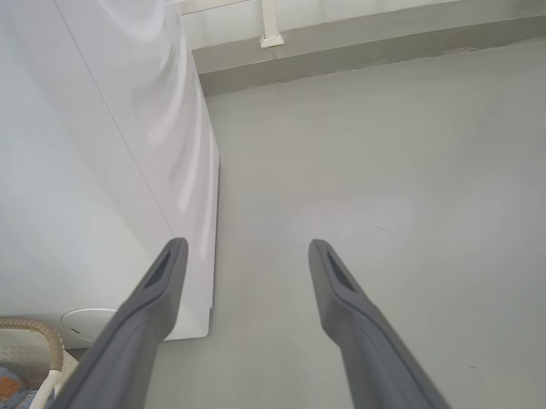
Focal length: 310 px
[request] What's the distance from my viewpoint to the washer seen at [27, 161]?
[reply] 17.8cm.
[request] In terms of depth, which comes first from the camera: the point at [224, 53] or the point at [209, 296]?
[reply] The point at [209, 296].
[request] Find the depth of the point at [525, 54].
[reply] 92.0cm.
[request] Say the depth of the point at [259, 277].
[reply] 48.6cm.
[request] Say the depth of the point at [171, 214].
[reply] 31.5cm.
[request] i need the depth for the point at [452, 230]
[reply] 52.0cm.
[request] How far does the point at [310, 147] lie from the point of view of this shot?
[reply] 72.0cm.
